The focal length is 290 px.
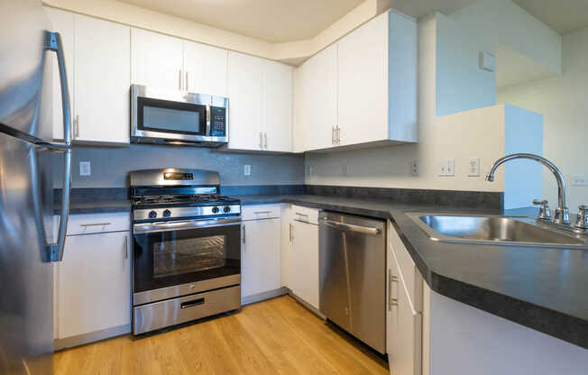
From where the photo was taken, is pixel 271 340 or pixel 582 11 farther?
pixel 582 11

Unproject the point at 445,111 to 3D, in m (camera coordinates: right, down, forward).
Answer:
(1.10, -0.55, 2.06)

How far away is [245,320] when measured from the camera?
2.20m

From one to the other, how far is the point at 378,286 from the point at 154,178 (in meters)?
1.97

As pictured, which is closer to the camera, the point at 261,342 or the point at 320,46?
the point at 261,342

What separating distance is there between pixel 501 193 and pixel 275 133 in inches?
75.0

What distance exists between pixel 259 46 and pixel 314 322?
2.46 metres

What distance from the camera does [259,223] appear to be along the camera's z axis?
248 centimetres

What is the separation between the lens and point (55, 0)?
6.22 feet

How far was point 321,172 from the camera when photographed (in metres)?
3.12

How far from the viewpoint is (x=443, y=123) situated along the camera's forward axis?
6.50 feet

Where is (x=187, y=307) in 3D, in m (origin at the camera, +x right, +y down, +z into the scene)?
(-0.78, 0.88, 2.09)

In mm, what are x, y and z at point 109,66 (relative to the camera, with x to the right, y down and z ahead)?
(-1348, -887, 2084)

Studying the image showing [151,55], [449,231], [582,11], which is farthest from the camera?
[582,11]

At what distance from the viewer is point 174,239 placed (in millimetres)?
2035

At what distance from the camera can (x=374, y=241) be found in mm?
1672

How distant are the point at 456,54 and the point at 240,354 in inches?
102

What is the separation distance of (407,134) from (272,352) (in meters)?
1.74

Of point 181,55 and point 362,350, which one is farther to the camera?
point 181,55

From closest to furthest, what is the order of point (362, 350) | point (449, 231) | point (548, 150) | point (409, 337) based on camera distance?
point (409, 337)
point (449, 231)
point (362, 350)
point (548, 150)

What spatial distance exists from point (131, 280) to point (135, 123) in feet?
3.75

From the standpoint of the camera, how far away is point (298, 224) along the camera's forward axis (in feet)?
7.91

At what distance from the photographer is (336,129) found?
2391mm
